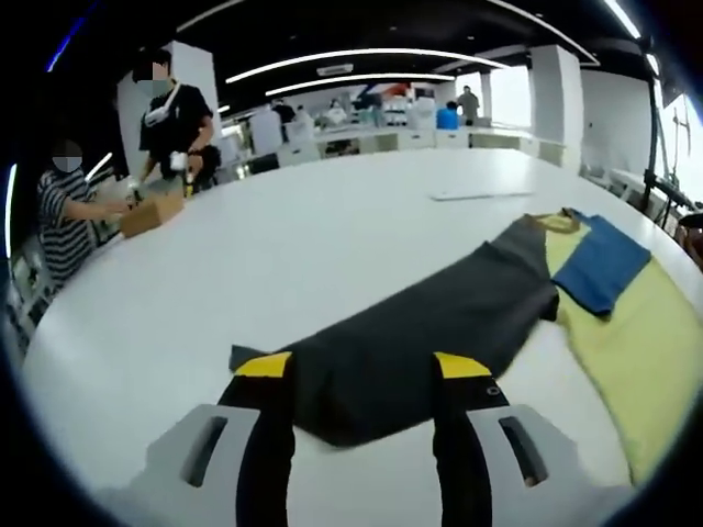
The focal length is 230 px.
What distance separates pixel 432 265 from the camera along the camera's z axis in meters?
0.246

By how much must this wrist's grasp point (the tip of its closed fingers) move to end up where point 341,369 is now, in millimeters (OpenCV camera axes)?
(-12, 28, 29)

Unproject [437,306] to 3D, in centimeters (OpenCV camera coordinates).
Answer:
(6.6, 4.1, 19.1)

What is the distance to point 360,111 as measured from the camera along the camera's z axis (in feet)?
16.570

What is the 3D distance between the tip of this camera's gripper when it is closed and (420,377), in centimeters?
5.4

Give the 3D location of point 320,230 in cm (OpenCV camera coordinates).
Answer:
(-6.3, -4.4, 35.0)

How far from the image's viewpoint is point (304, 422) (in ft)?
0.397

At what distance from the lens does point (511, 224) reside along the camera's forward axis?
11.32 inches

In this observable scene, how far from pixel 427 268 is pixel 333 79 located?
22.044 ft

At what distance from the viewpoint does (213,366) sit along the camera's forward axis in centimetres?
16.0

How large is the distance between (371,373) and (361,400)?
2.1 centimetres

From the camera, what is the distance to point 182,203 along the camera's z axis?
675mm

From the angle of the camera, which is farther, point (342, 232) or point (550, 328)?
point (342, 232)

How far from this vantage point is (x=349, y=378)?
0.147m

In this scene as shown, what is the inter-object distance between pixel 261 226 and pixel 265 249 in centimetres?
9.6

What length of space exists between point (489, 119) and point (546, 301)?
4.922m

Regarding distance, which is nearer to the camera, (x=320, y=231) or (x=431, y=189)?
(x=320, y=231)

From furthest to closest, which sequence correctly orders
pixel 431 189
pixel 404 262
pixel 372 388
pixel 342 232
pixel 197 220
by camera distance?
pixel 197 220
pixel 431 189
pixel 342 232
pixel 404 262
pixel 372 388

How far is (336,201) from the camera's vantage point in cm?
44.9

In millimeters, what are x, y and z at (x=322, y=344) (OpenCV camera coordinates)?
(-31, 67, 175)

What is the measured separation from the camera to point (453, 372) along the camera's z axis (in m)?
0.085

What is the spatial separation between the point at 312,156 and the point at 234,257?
198.7 centimetres

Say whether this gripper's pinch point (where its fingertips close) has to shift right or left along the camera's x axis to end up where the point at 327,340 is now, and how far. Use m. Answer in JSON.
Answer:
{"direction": "left", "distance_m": 0.024}

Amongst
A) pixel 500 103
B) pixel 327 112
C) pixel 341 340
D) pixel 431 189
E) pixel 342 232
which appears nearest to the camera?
pixel 341 340

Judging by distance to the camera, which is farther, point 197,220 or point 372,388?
point 197,220

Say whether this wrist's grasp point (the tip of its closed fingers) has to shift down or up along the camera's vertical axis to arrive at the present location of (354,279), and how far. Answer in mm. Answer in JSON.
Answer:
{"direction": "up", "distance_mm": 29}

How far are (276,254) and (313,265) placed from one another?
0.071 meters
